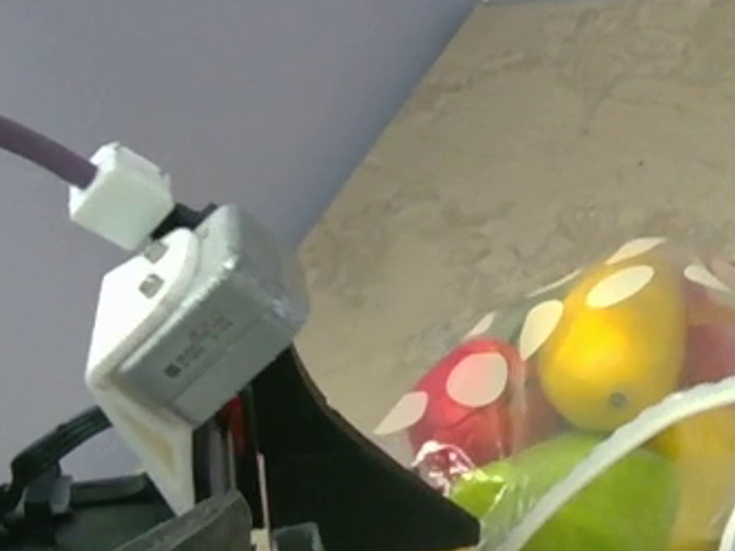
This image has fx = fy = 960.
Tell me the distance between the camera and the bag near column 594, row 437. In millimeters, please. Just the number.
372
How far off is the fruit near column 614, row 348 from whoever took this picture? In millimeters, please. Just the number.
374
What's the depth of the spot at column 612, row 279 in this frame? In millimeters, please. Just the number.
393
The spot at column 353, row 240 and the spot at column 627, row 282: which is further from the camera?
spot at column 353, row 240
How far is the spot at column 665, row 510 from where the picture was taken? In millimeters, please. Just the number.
381
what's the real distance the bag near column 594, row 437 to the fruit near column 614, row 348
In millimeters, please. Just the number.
36
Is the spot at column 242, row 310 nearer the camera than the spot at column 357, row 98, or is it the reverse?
spot at column 242, row 310
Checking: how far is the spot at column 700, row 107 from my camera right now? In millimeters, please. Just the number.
644
